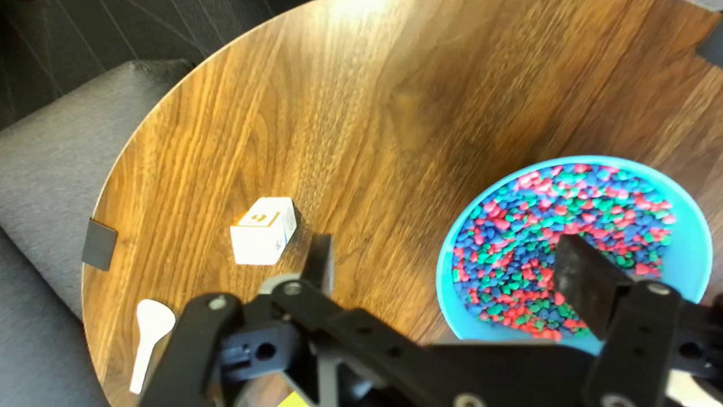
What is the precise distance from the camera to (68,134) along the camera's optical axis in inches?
40.94

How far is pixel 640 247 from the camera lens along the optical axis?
290 mm

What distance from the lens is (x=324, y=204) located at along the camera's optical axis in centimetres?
34.9

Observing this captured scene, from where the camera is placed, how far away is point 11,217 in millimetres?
1127

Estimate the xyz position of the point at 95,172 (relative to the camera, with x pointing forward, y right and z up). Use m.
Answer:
(1.066, -0.691, 0.085)

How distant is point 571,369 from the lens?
0.088 m

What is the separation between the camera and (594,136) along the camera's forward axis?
1.002 ft

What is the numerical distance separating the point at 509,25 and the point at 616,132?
0.367ft

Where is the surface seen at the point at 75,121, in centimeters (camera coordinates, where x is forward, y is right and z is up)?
(103.1, -71.7, 20.8)

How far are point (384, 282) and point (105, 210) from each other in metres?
0.259

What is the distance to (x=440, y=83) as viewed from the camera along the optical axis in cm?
30.1

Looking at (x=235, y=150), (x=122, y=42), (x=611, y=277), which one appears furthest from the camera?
(x=122, y=42)

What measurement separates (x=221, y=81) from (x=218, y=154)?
0.059 meters

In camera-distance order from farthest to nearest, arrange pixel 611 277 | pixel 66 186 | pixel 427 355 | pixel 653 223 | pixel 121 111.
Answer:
pixel 66 186, pixel 121 111, pixel 653 223, pixel 611 277, pixel 427 355

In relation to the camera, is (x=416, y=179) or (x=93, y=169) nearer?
(x=416, y=179)

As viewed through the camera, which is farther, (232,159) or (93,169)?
(93,169)

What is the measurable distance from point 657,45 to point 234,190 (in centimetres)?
33.0

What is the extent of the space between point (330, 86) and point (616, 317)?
0.256m

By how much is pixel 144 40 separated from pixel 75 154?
47.1 centimetres

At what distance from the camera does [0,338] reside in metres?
1.098

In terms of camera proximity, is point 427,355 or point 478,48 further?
point 478,48

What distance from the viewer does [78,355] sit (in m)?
1.258

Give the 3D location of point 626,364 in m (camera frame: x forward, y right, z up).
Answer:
(0.079, 0.050, -0.031)
